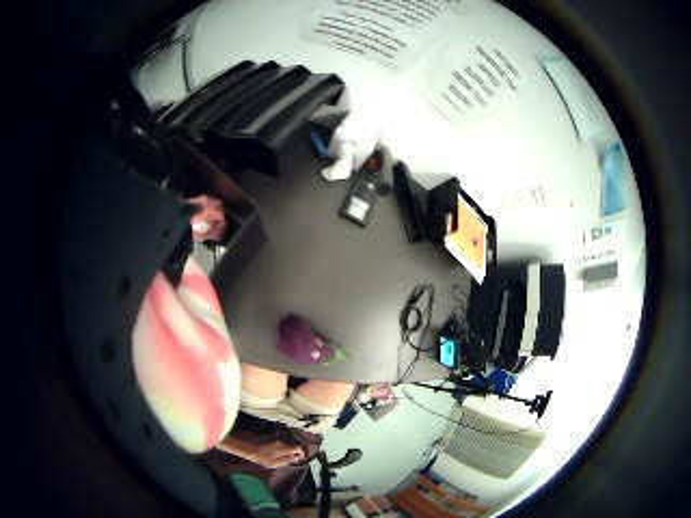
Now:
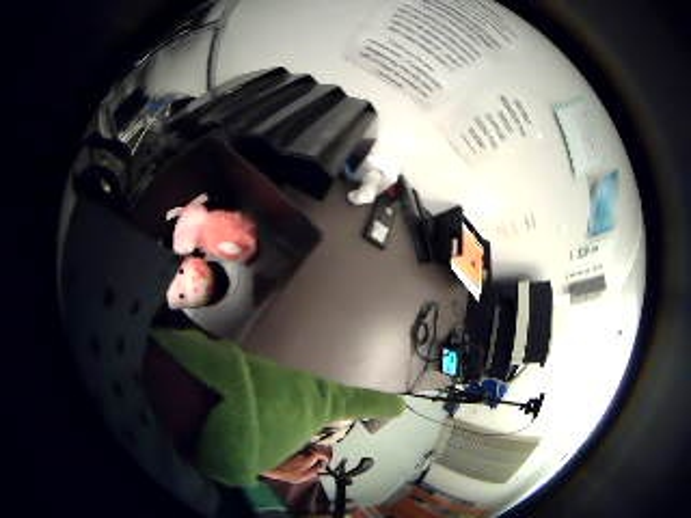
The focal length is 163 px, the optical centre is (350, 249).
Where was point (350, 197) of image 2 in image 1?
[324, 174]
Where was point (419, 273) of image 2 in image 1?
[410, 253]
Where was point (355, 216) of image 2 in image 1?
[333, 194]
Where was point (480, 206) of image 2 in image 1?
[480, 177]
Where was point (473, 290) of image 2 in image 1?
[476, 272]
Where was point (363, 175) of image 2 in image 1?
[337, 149]
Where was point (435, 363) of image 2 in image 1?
[428, 353]
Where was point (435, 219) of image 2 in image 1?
[427, 192]
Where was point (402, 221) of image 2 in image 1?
[386, 196]
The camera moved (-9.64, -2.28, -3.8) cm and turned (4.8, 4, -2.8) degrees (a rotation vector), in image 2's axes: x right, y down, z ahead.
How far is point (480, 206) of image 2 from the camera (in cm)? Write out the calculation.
Match in image 1: (480, 177)
Lens distortion: too large to triangulate
Depth by eye ≈ 53.7 cm
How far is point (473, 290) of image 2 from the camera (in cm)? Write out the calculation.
Match in image 1: (476, 272)
Lens distortion: too large to triangulate
Depth by eye ≈ 57.0 cm
